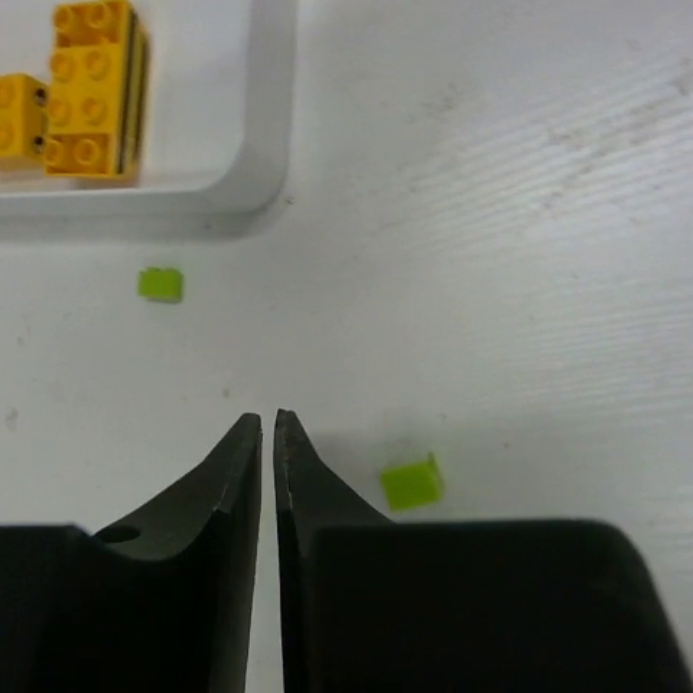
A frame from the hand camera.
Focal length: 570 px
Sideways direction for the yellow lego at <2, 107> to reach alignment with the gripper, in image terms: right.
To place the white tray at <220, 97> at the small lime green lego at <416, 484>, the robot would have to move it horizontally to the right in the image.
